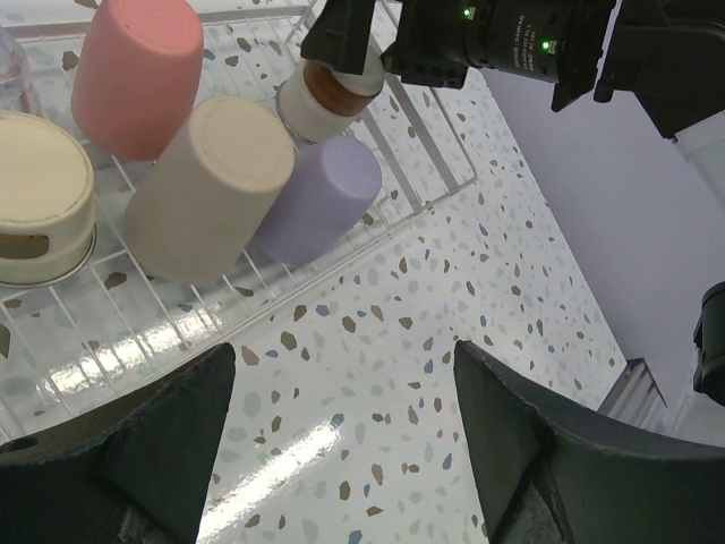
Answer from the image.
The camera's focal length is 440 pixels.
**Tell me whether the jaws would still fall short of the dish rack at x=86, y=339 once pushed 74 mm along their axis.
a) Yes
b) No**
a)

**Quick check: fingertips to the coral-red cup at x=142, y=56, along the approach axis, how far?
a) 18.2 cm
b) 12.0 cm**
a)

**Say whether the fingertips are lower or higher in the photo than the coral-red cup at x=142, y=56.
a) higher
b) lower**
b)

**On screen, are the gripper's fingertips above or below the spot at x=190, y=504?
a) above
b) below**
a)

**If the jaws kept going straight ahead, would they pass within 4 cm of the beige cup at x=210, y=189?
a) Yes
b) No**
b)

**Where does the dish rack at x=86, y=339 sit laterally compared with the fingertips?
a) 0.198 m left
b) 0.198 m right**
a)

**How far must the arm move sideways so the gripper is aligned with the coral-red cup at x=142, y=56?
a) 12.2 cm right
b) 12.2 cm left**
b)

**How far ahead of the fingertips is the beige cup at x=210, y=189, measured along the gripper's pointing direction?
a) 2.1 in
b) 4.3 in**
b)

